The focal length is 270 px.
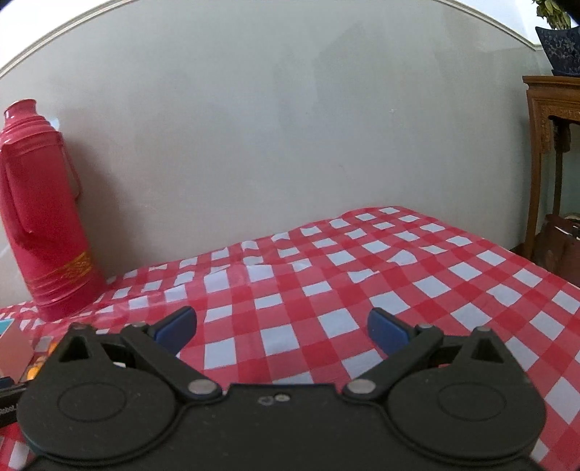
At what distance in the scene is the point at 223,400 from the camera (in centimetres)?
5.3

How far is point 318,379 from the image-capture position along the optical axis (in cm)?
18.5

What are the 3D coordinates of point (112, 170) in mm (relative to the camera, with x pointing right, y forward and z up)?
(-308, 406, 136)

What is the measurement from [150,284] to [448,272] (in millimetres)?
418

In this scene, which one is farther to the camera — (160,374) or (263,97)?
(263,97)

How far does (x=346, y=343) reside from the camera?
0.215 metres

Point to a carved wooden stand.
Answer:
(537, 130)

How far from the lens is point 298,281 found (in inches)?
12.59

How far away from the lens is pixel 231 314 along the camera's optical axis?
28.2cm

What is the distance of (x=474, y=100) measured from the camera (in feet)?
1.662

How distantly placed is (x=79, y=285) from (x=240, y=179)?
0.332 m

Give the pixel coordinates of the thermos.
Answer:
[44,217]

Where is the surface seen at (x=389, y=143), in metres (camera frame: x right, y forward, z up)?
(0.222, 0.501, 0.212)

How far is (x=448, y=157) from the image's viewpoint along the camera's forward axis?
542mm

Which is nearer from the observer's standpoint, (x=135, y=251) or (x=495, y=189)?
(x=135, y=251)

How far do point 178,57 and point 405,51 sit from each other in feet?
1.549

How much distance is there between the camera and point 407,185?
54.0cm

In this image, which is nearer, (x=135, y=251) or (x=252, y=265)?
(x=252, y=265)

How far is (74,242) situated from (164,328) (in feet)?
1.217
